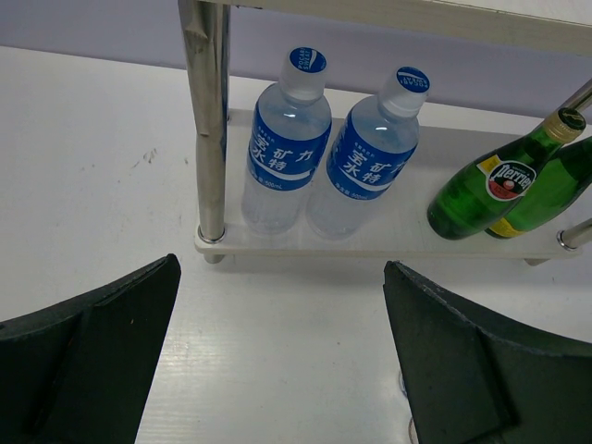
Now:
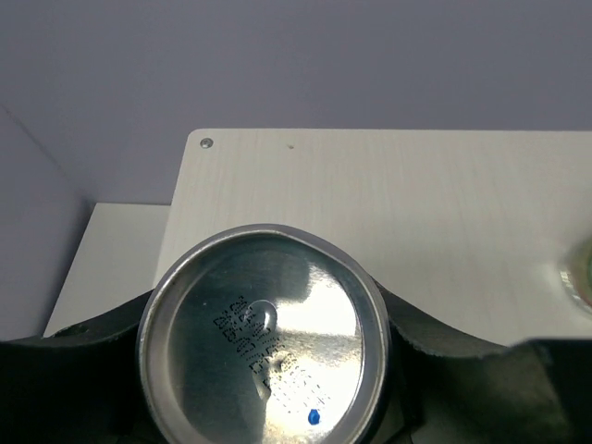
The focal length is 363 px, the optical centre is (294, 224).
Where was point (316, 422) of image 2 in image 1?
out of view
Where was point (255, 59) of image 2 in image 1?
out of view
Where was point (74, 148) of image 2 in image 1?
out of view
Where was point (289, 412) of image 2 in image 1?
out of view
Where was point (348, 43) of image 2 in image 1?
out of view
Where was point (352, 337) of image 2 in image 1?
moved
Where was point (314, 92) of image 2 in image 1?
out of view
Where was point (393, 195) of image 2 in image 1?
out of view
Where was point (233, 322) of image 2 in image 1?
moved
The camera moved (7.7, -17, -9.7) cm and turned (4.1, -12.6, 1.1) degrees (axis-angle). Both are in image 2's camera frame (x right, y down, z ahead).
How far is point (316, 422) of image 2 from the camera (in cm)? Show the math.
Match in image 1: out of view, so can't triangulate
Depth ≈ 7.6 cm
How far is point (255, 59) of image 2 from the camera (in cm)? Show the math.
Match in image 1: out of view, so can't triangulate
Depth ≈ 44.0 cm
